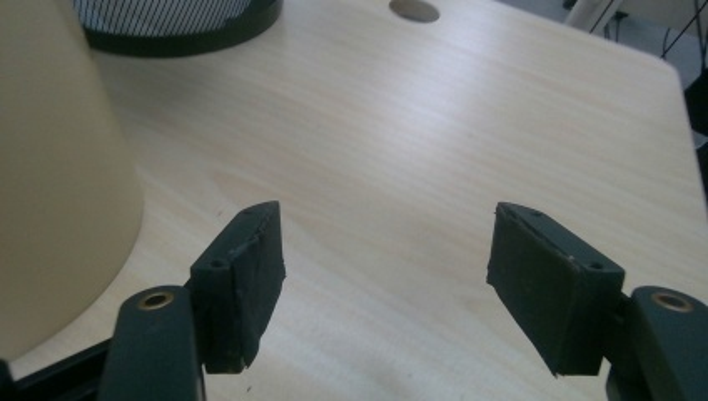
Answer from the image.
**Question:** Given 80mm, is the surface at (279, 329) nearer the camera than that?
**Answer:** No

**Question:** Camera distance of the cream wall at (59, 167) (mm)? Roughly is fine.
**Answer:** 119mm

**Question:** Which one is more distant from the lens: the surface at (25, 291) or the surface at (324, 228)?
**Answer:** The surface at (324, 228)

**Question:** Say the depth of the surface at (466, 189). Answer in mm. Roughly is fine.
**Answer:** 212mm

